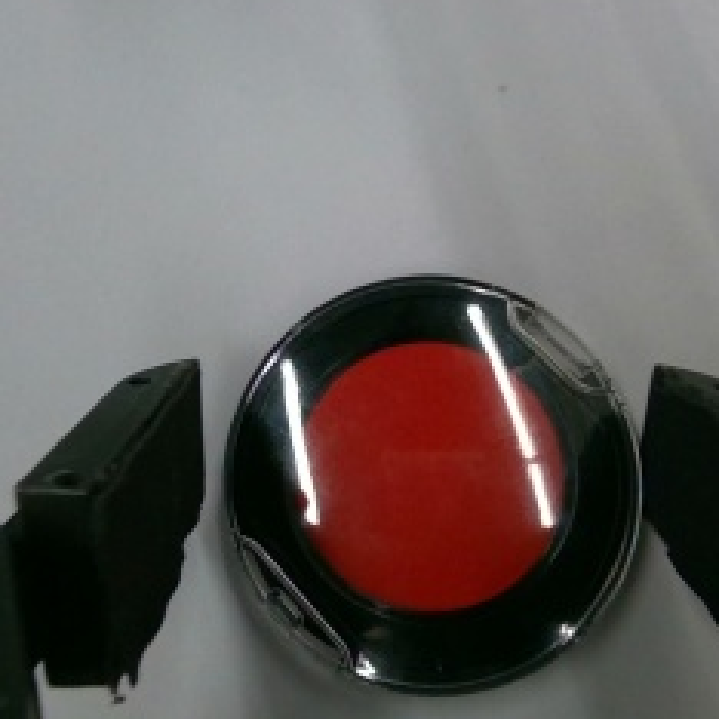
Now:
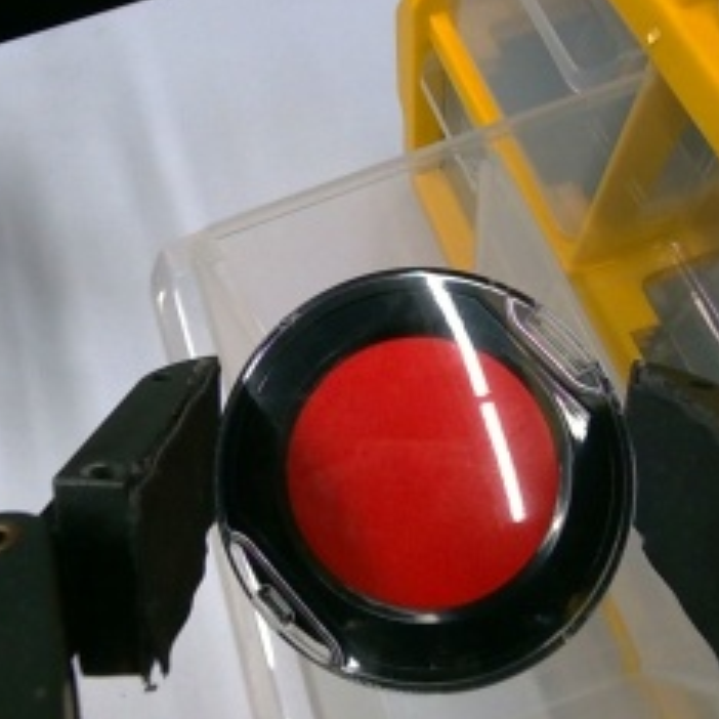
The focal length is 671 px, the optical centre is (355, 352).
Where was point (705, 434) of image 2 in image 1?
on the gripper
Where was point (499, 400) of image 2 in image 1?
moved
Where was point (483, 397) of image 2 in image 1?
moved
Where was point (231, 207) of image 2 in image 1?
out of view
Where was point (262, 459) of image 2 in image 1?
moved
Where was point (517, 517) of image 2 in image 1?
moved
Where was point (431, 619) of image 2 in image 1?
moved
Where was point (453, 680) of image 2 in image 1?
on the gripper
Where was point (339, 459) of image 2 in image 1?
moved
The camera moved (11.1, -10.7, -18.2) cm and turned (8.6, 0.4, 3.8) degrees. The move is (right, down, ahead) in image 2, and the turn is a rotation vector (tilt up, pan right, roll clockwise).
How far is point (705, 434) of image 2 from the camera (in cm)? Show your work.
In image 1: it moves with the camera, so can't triangulate
Estimated depth ~ 7.9 cm
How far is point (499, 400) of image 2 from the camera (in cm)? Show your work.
In image 1: it moved, so can't triangulate
Estimated depth ~ 9.5 cm
